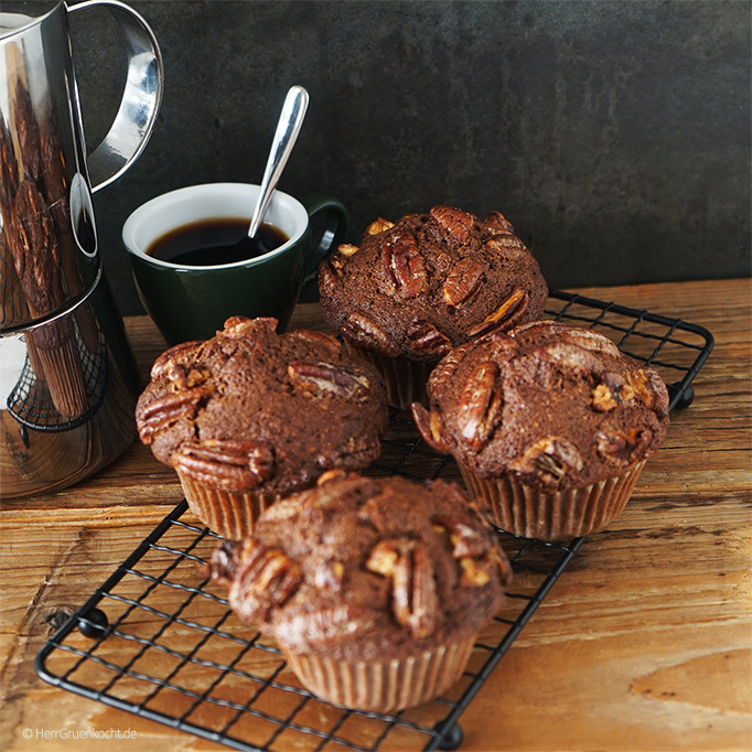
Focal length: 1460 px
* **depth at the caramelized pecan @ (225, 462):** 47.7 cm
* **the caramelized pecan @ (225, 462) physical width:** 1.6 cm
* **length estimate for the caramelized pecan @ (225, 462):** 3.3 cm
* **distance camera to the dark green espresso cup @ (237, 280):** 54.8 cm
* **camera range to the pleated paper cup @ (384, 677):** 43.1 cm
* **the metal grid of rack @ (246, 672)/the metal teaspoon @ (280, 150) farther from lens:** The metal teaspoon
